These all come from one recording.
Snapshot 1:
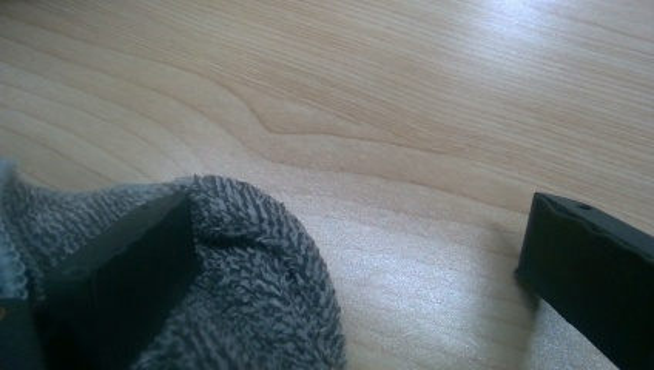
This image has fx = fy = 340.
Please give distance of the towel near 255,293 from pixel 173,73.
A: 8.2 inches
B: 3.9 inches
B
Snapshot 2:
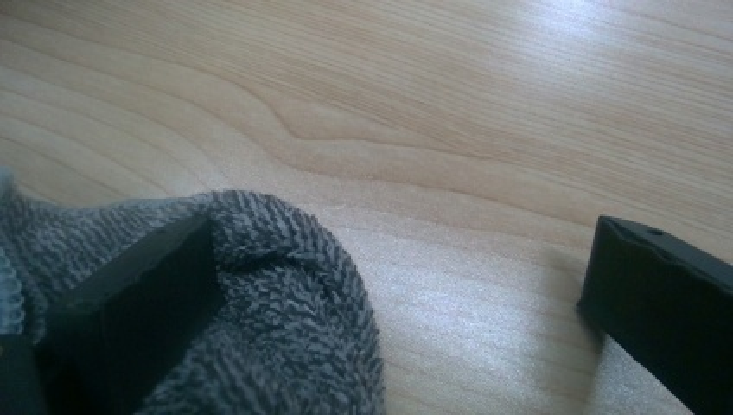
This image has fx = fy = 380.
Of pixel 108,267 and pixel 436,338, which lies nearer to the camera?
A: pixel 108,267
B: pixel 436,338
A
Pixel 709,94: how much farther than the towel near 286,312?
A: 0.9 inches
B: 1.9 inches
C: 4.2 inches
B
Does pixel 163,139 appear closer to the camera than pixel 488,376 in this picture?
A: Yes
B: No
B
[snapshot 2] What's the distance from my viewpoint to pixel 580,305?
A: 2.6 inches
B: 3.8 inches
B
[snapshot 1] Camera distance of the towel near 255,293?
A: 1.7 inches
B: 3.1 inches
B
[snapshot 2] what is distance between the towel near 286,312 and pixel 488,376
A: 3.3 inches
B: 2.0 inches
B
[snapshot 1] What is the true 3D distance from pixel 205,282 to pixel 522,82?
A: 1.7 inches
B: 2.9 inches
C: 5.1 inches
C
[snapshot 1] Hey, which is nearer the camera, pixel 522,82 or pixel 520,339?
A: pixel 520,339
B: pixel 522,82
A
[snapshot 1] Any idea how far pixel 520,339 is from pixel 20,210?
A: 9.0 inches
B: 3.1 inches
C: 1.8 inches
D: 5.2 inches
D
